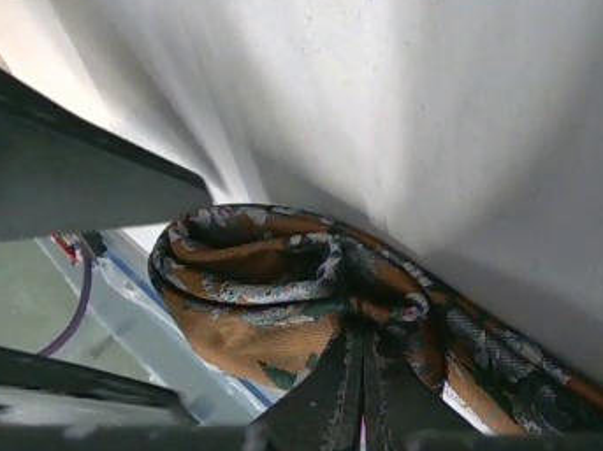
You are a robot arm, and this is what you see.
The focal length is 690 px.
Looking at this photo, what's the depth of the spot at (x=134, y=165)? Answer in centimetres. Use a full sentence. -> The distance from the camera to the spot at (x=134, y=165) is 20.1cm.
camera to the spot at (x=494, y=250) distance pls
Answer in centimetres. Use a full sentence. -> The range from the camera to the spot at (x=494, y=250) is 11.5cm.
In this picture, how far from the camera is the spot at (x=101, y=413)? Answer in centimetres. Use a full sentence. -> The spot at (x=101, y=413) lies at roughly 16.2cm from the camera.
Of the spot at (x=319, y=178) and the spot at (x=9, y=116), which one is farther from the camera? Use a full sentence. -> Of the spot at (x=9, y=116) and the spot at (x=319, y=178), the more distant from the viewpoint is the spot at (x=9, y=116).
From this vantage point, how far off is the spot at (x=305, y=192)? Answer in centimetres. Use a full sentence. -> In camera coordinates, the spot at (x=305, y=192) has a depth of 16.4cm.
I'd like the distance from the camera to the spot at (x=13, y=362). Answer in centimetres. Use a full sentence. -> From the viewpoint of this photo, the spot at (x=13, y=362) is 15.2cm away.
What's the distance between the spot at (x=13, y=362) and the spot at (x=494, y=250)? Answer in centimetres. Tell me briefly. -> Straight-line distance, the spot at (x=13, y=362) to the spot at (x=494, y=250): 10.7cm.
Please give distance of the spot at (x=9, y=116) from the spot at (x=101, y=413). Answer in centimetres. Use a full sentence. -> The Euclidean distance from the spot at (x=9, y=116) to the spot at (x=101, y=413) measures 8.3cm.
